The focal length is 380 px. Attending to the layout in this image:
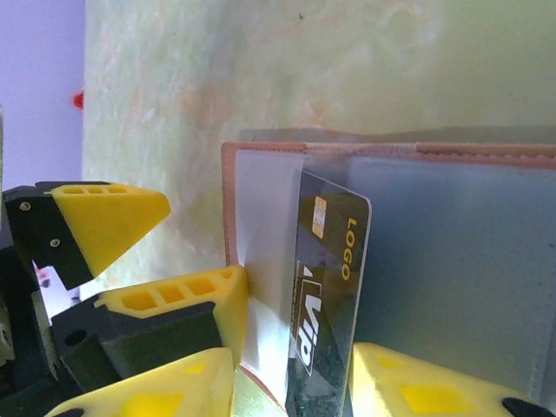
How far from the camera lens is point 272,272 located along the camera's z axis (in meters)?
0.151

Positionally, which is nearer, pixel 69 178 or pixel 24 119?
pixel 24 119

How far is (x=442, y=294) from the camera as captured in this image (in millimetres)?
95

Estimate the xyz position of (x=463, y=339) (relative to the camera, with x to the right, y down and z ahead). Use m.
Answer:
(0.046, 0.032, 0.091)

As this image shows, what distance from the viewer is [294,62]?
147 mm

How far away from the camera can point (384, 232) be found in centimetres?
10.9

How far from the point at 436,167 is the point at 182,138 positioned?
177mm

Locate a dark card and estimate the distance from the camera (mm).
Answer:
(327,311), 111 mm

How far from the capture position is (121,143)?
1.187 ft

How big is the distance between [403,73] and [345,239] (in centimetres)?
5.0

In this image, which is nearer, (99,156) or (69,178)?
(99,156)

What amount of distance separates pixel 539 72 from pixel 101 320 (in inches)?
5.25

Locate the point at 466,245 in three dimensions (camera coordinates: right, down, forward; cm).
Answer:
(4.6, 0.9, 9.0)

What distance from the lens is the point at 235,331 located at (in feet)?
0.467

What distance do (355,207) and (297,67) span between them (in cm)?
7.1

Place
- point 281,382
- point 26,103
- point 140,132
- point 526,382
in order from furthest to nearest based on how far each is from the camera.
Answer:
point 26,103 → point 140,132 → point 281,382 → point 526,382

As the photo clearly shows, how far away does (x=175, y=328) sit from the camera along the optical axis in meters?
0.122

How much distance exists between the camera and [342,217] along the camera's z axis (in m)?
0.107
